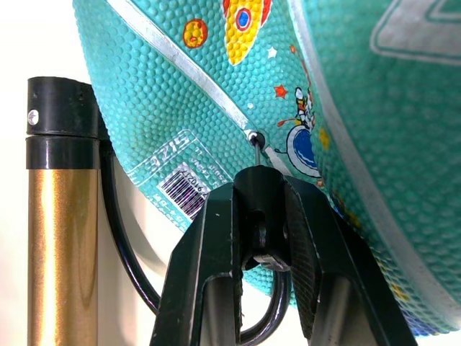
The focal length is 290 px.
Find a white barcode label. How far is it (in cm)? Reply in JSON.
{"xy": [183, 187], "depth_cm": 11.9}
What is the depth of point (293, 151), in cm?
11.4
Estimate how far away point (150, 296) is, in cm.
15.4
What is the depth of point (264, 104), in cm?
11.3
